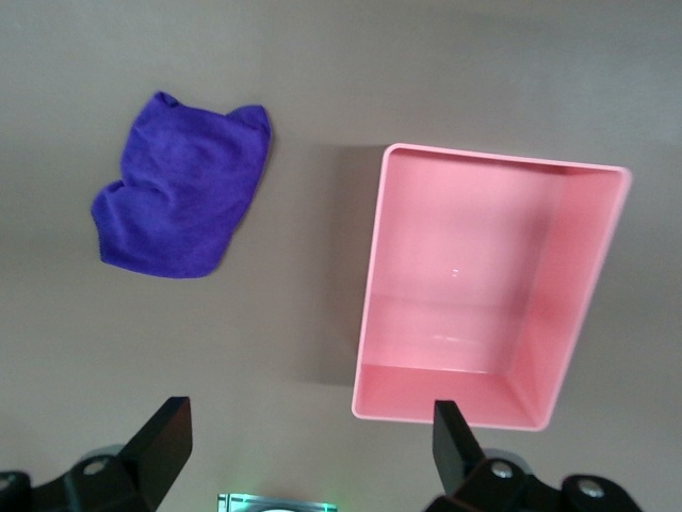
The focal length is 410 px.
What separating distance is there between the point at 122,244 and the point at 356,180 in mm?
304

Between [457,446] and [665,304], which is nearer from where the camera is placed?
[457,446]

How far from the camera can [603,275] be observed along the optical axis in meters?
0.544

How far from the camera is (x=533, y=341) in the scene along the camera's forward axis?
0.542 metres

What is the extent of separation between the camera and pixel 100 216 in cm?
50.5

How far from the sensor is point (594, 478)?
97 mm

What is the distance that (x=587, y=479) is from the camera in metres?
0.097

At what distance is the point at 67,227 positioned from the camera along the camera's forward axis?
52.1 cm

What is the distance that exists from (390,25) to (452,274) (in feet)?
0.999

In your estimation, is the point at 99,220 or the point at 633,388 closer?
the point at 99,220

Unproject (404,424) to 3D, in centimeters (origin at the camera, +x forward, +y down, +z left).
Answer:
(62.7, 25.4, -9.3)

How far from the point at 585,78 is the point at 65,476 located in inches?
22.01

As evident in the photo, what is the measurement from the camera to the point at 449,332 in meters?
0.570

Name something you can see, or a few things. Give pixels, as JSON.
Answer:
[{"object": "empty pink bin", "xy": [372, 309]}]

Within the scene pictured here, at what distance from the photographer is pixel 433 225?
1.700ft

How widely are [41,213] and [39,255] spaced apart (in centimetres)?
5.8

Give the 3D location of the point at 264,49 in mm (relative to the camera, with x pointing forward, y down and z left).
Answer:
(451, -229, 87)

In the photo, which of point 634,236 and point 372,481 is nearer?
point 634,236
